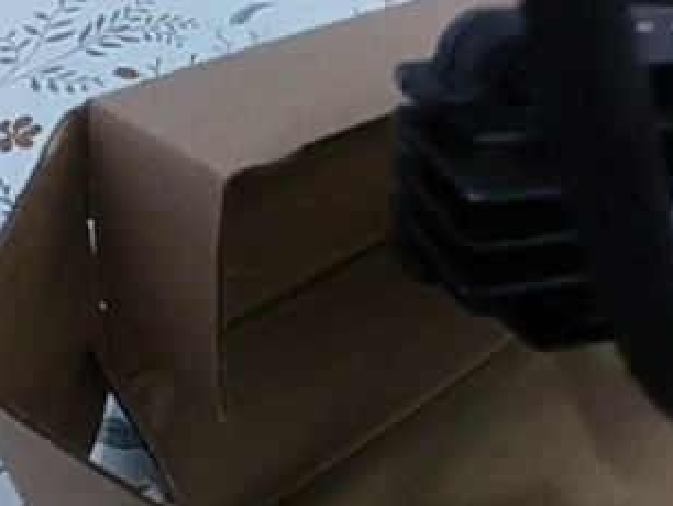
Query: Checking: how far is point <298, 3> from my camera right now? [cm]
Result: That's 30.8 cm.
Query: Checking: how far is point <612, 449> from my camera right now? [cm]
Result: That's 21.0 cm.
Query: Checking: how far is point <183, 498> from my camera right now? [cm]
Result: That's 16.9 cm.
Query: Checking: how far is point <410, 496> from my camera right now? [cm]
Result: That's 19.3 cm.
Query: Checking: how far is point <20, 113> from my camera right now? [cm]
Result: That's 24.7 cm.
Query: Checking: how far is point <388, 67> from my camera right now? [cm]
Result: That's 12.7 cm.
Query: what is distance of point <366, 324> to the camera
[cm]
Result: About 19.1 cm.
